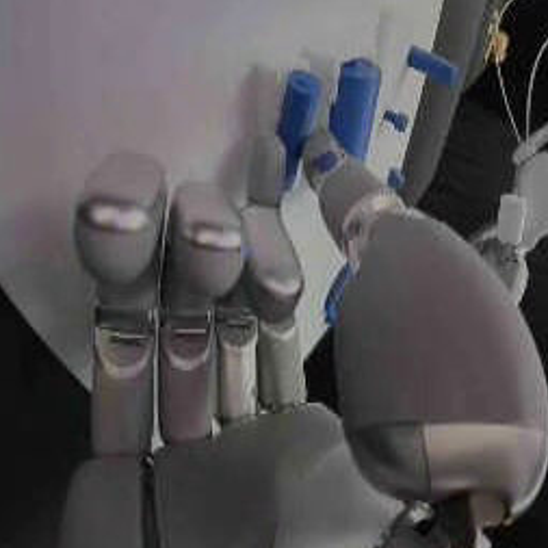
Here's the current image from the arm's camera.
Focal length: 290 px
The spot at pixel [356, 16] lies at roughly 0.136m from the camera.
The spot at pixel [451, 191] lies at roughly 1.342m from the camera.
The spot at pixel [386, 128] lies at roughly 0.239m from the camera.
The spot at pixel [172, 50] lies at roughly 0.081m from the camera.
The spot at pixel [217, 42] lies at roughly 0.091m from the camera.
The spot at pixel [46, 369] lies at roughly 0.098m from the camera.
Looking through the camera, the spot at pixel [76, 403] is about 0.117m away.
The distance from the spot at pixel [451, 191] to the spot at pixel [76, 403] is 1.652m.
